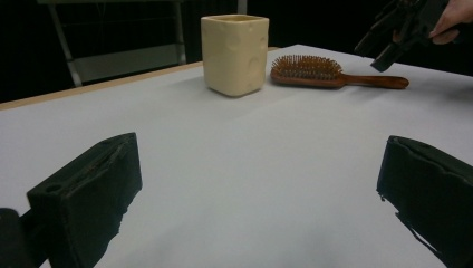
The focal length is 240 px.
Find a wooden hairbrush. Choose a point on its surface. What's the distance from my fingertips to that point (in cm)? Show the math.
Where the fingertips would meet: at (257, 150), depth ≈ 11.4 cm
Wooden hairbrush: at (305, 69), depth ≈ 41.9 cm
Ahead = object depth - fingertip depth = 41.9 - 11.4 = 30.5 cm
Right of the fingertips ≈ 10.9 cm
Down from the fingertips ≈ -11.9 cm
Distance = √(ahead² + right² + down²) = √(30.5² + 10.9² + (-11.9)²) = 34.5 cm
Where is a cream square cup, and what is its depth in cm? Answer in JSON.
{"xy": [233, 31], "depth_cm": 32.7}
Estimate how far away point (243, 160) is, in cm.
24.7
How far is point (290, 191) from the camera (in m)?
0.210
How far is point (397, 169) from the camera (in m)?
0.082
